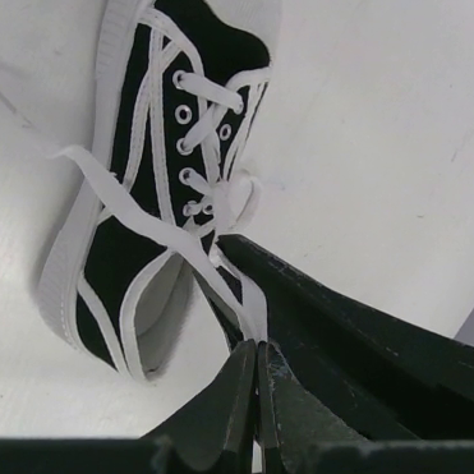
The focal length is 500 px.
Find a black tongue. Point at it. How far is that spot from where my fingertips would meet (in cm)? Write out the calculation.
Where the fingertips would meet: pixel (255, 351), depth ≈ 14.9 cm
Black tongue: pixel (230, 50), depth ≈ 25.4 cm
Forward = object depth - fingertip depth = 25.4 - 14.9 = 10.5 cm
Right of the fingertips ≈ -1.4 cm
Down from the fingertips ≈ -14.1 cm
Straight-line distance = √(forward² + right² + down²) = √(10.5² + (-1.4)² + (-14.1)²) = 17.6 cm
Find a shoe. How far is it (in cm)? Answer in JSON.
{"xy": [185, 44], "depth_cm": 23.2}
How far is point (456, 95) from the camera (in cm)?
45.5
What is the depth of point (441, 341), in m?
0.158
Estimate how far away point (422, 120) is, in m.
0.443
